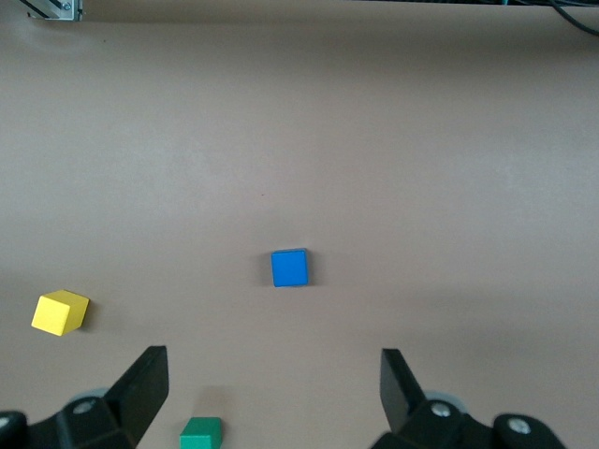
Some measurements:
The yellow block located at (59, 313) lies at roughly 21.3 inches from the camera.
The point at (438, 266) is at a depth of 22.2 inches.
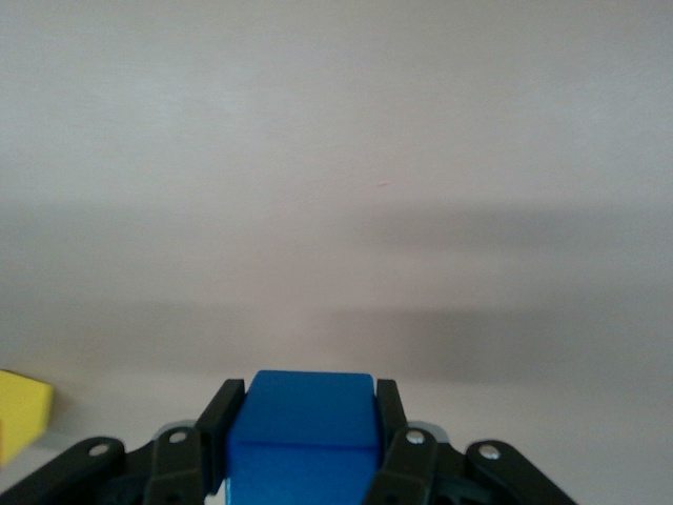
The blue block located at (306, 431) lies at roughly 5.1 inches from the camera.
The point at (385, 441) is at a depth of 4.8 inches.
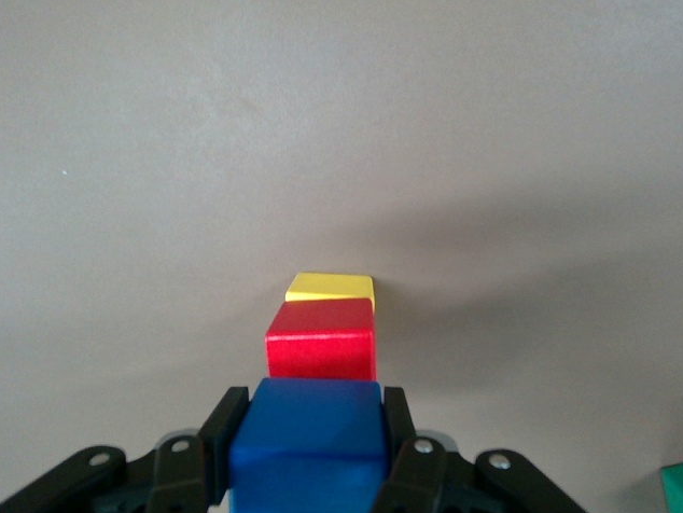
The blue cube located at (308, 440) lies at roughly 5.1 inches from the camera.
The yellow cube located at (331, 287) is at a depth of 9.7 inches.
